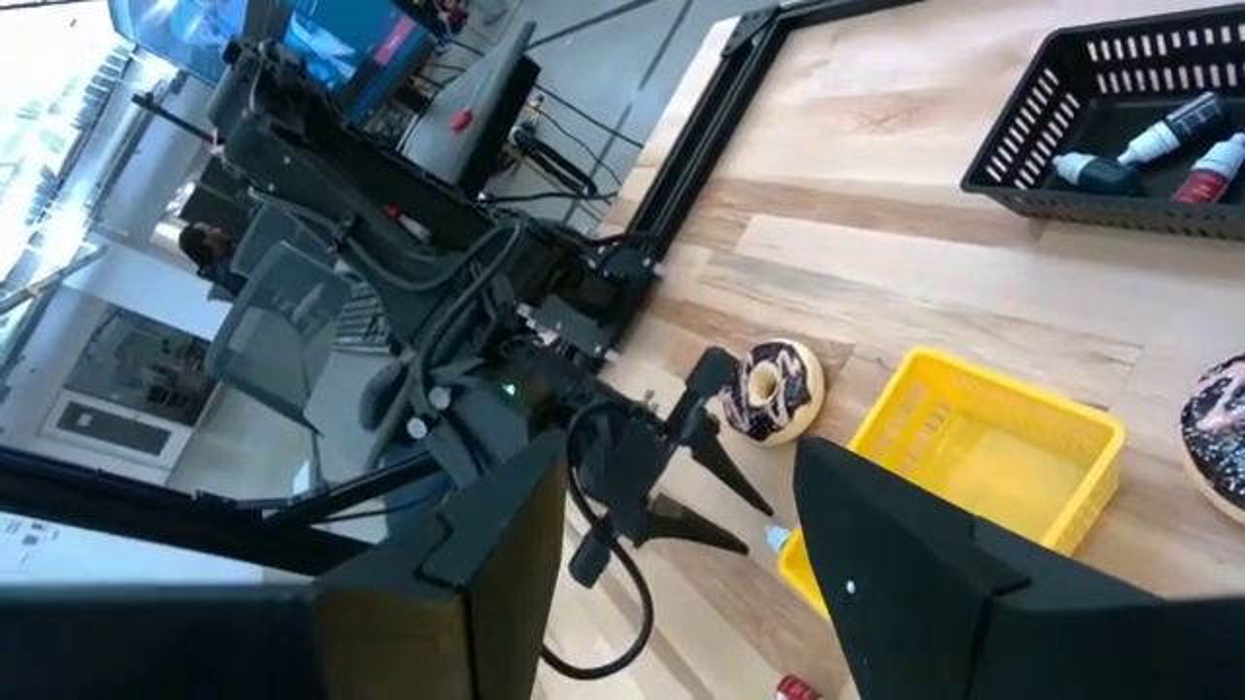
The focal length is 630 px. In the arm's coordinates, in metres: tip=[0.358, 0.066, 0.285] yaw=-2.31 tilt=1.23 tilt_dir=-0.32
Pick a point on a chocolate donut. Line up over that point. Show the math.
Chocolate donut: pixel (769, 385)
Where the gripper would land: (1183, 693)
Offset right in the image ≈ -0.152 m
Offset up in the image ≈ 0.224 m
Image right, in the arm's axes = (cos(yaw), sin(yaw)) = (cos(-2.31), sin(-2.31)) = (-0.674, -0.739)
Image up, in the arm's axes = (-sin(yaw), cos(yaw)) = (0.739, -0.674)
Move = offset right × image right + offset up × image up = -0.152 × (-0.674, -0.739) + 0.224 × (0.739, -0.674) = (0.268, -0.039) m
New position = tip + move = (0.358, 0.066) + (0.268, -0.039) = (0.626, 0.027) m
Distance to move = √(0.268² + (-0.039)²) = 0.271 m
Already lined up (within 0.02 m)? 0.271 ≥ 0.02, so no
